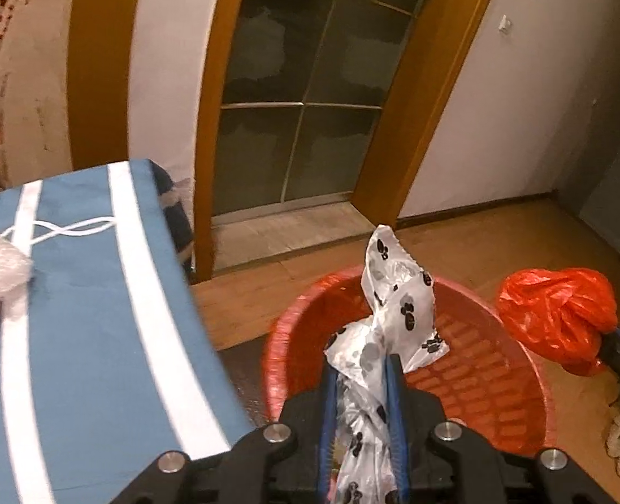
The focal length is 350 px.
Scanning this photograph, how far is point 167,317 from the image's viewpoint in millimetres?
259

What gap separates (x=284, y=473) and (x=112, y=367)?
8.15 inches

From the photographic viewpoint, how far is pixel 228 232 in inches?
60.71

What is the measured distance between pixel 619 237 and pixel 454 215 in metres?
2.897

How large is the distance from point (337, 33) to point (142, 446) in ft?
4.749

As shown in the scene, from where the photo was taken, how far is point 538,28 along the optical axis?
1282 mm

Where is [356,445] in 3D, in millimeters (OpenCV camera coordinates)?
(13, 59, 95)

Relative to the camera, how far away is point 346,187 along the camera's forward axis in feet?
6.140

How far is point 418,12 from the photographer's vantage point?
1267 millimetres

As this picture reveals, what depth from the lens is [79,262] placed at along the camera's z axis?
0.916 feet

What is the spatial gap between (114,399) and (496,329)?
376mm

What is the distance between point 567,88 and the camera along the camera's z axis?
1844mm

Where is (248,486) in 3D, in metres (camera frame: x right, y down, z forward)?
(-0.014, 0.045, 0.056)

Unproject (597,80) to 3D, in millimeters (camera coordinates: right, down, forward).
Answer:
(2408, -1615, 1987)

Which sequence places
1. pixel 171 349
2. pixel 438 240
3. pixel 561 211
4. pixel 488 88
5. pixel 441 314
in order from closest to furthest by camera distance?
pixel 171 349 < pixel 441 314 < pixel 488 88 < pixel 438 240 < pixel 561 211

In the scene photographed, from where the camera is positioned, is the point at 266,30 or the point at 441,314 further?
the point at 266,30

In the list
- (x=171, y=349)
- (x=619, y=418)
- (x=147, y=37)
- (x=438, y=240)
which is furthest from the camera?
(x=438, y=240)

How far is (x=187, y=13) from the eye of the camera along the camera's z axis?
2.189 feet

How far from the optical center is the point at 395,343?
4.60 inches

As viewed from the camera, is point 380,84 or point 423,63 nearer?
point 423,63

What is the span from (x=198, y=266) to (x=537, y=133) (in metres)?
2.378

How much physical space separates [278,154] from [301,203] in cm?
34.8

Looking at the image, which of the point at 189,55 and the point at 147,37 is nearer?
the point at 147,37
